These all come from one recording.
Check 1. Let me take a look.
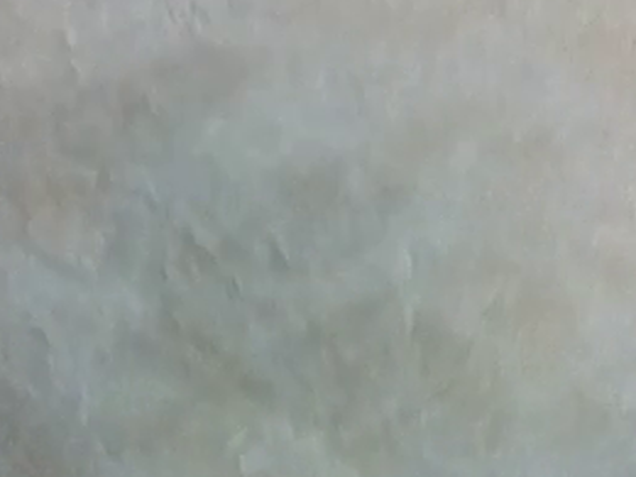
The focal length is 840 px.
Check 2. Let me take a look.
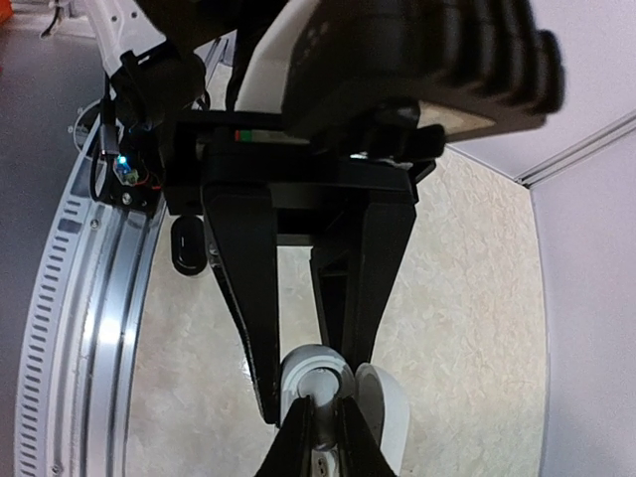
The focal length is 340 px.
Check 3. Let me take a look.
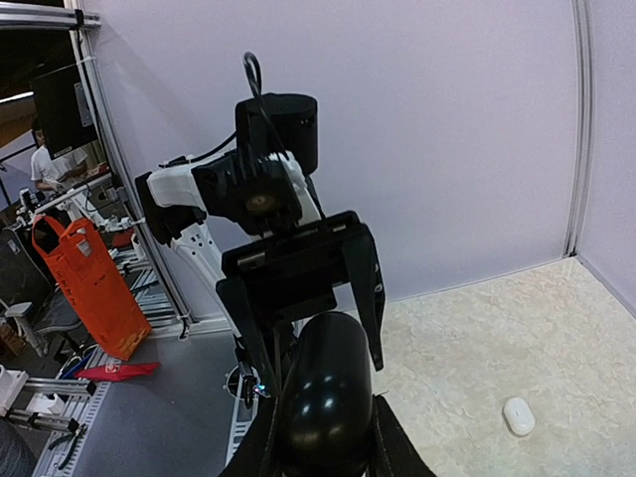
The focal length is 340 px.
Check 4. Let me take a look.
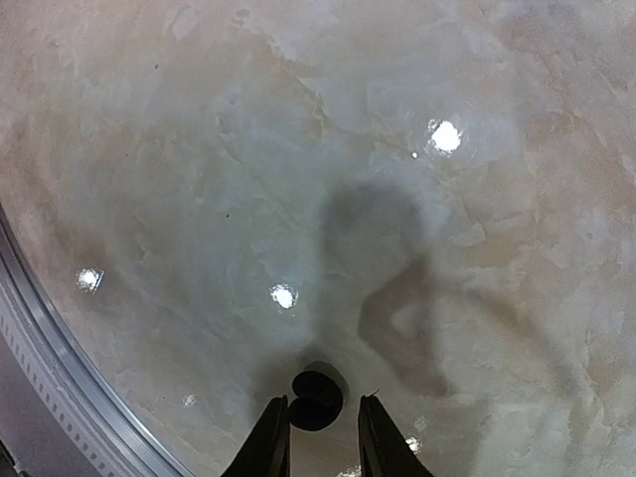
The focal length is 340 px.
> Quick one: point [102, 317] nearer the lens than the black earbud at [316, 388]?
no
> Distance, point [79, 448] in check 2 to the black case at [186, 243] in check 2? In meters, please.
0.255 m
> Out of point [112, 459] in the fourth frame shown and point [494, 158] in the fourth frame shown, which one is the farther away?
point [112, 459] in the fourth frame shown
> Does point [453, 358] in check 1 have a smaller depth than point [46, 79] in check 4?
no
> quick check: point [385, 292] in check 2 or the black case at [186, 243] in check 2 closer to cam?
point [385, 292] in check 2
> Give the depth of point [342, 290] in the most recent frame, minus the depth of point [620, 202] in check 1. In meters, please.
-0.276 m
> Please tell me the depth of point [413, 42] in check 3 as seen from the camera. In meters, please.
0.528 m
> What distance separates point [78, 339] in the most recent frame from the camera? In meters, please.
0.182 m
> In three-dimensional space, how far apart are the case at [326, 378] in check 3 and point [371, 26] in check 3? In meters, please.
0.603 m
